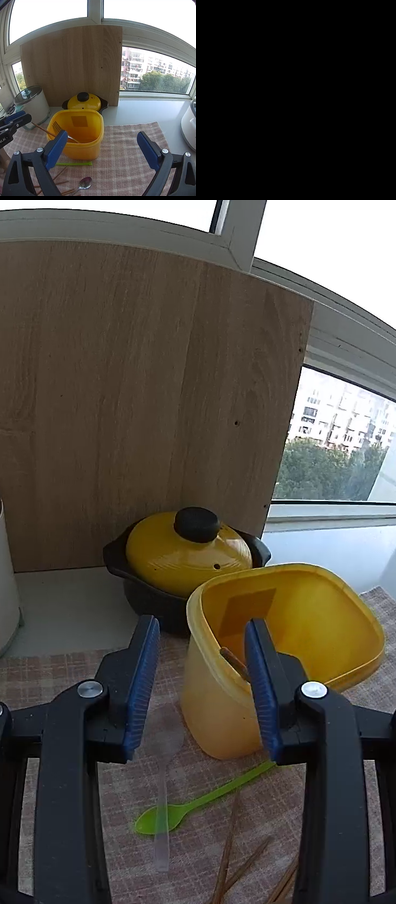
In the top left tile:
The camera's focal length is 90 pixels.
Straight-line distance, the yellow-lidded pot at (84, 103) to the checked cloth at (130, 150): 10 in.
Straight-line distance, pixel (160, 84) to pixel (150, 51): 10 in.
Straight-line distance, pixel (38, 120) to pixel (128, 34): 23 in.
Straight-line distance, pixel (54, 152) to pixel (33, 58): 20 in.
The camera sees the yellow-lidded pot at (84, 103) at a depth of 14 in.
